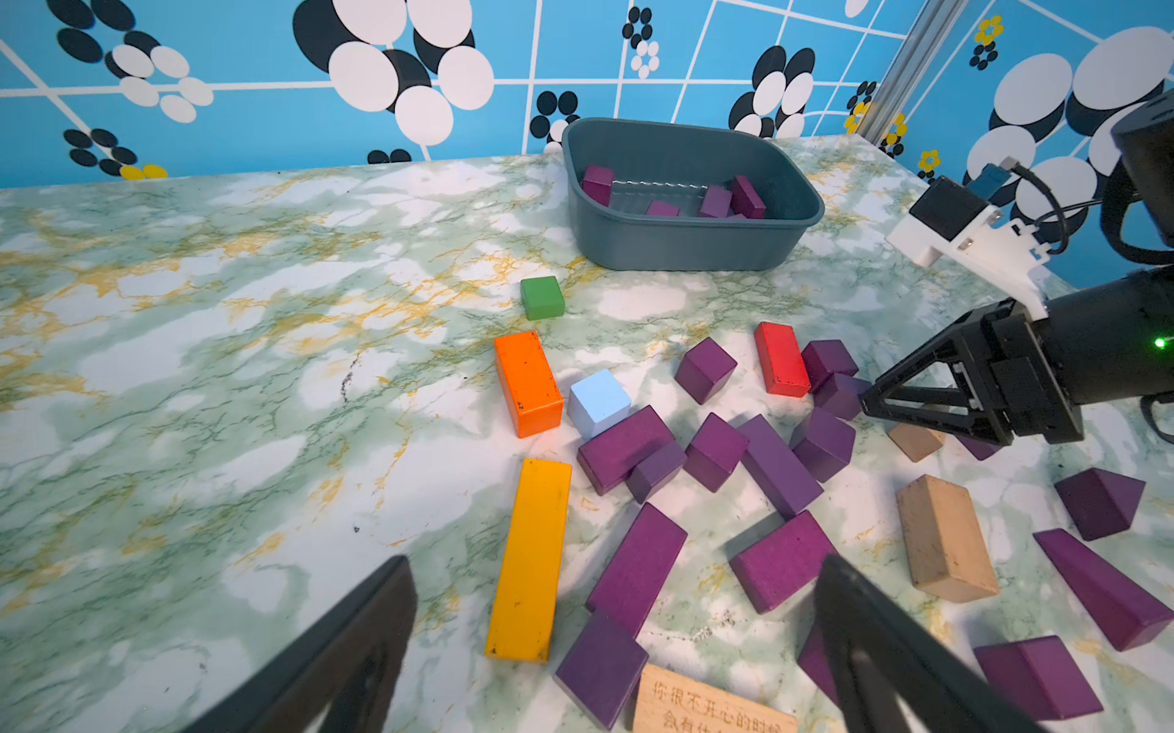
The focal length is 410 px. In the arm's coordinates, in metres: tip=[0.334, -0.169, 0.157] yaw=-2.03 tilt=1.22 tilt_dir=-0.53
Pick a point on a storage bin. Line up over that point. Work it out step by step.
Storage bin: at (686, 246)
Where the gripper would land: (562, 658)
Error right in the image ≈ 0.089 m
Error up in the image ≈ 0.276 m
Image right, in the arm's axes = (cos(yaw), sin(yaw)) = (cos(-2.03), sin(-2.03)) = (-0.443, -0.896)
Image up, in the arm's axes = (-sin(yaw), cos(yaw)) = (0.896, -0.443)
Move = error right × image right + error up × image up = 0.089 × (-0.443, -0.896) + 0.276 × (0.896, -0.443) = (0.208, -0.202) m
New position = tip + move = (0.334, -0.169) + (0.208, -0.202) = (0.542, -0.371) m
Distance to move = √(0.208² + (-0.202)²) = 0.290 m
Lined up to begin with (within 0.02 m)? 0.290 ≥ 0.02, so no
